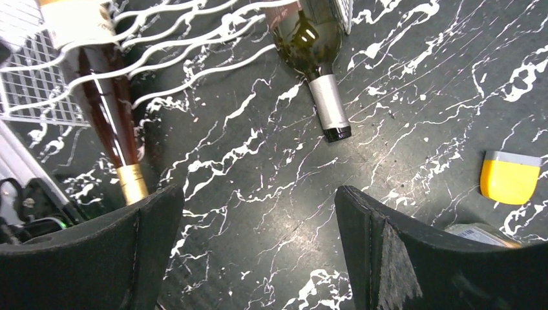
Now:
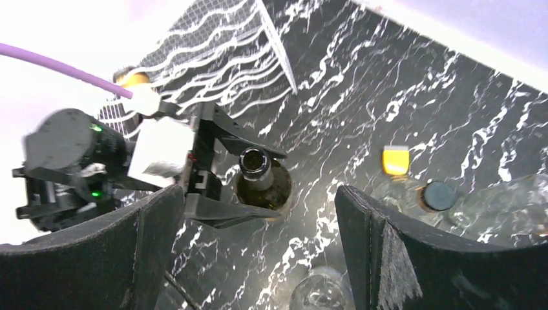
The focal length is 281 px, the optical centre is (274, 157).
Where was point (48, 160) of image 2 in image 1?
out of view
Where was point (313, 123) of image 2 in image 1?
[371, 89]
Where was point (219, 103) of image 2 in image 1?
[216, 37]
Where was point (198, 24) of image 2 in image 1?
out of view
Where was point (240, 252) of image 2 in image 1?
[240, 275]
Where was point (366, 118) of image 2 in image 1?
[467, 91]
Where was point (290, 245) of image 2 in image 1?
[312, 278]
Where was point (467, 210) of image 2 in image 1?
out of view
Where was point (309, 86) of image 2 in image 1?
[372, 18]
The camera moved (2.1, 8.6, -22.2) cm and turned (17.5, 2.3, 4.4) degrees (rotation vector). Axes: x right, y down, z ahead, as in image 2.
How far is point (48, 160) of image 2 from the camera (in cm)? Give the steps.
In image 1: out of view, so can't triangulate
Depth by eye ≈ 23.6 cm
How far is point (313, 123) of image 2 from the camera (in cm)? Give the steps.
In image 1: (371, 89)
Lens distortion: small
With the camera's turn undone = (371, 89) rotated by (-17.5, -2.3, -4.4) degrees = (354, 170)
Shift in y = 170 - 123 = 47 px
Pixels from centre = 170 - 157 = 13 px
Depth = (focal length · move down - pixels from centre · move ahead) / shift = (281 · 8.6 - 13 · (-22.2)) / 47 = (2416.6 - (-288.6)) / 47 = 2705.2 / 47 = 57.6 cm
